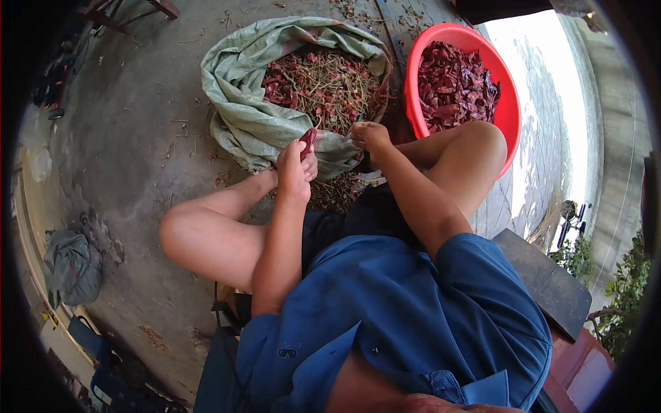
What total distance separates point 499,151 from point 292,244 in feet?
1.571

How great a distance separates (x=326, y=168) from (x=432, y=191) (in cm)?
36.0

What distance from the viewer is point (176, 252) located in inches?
11.83

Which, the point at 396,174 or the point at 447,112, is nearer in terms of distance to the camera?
the point at 396,174

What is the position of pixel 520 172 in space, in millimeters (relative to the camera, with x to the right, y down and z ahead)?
(1383, -240, 1119)

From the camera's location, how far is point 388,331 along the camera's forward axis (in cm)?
19.6

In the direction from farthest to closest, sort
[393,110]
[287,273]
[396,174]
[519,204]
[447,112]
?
[519,204]
[393,110]
[447,112]
[396,174]
[287,273]

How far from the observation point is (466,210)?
0.393m

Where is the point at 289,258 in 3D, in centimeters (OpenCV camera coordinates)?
(-8.5, 9.9, 37.2)

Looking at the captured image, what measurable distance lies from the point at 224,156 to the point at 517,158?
175.2cm

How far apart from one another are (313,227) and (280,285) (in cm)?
16.9

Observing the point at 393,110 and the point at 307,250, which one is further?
the point at 393,110

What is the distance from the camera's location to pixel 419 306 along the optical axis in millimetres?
211

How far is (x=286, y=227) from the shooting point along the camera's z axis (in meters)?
0.362

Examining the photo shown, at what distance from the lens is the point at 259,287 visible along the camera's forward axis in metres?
0.353

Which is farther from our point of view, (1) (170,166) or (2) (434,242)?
(1) (170,166)

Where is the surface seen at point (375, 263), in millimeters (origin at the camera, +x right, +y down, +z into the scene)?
(64, 94, 324)

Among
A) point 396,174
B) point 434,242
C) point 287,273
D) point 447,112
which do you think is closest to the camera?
point 434,242

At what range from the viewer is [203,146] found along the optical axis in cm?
67.8

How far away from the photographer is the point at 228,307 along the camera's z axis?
1.837 ft

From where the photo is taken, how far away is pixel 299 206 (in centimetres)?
37.4

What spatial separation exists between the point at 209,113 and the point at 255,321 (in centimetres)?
72.3

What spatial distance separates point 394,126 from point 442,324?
0.746 metres
